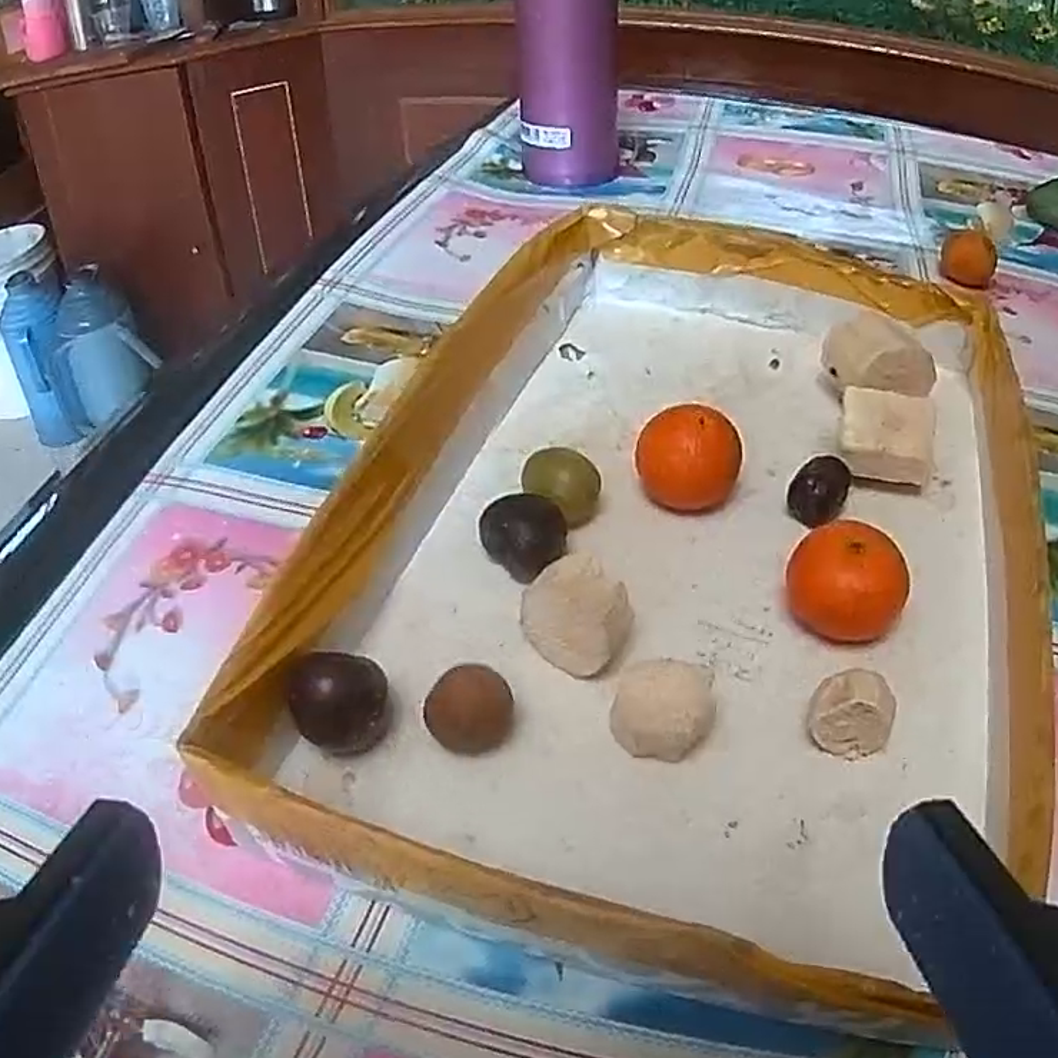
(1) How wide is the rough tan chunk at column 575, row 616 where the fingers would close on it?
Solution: 1.1 in
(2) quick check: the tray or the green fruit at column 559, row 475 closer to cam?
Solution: The tray
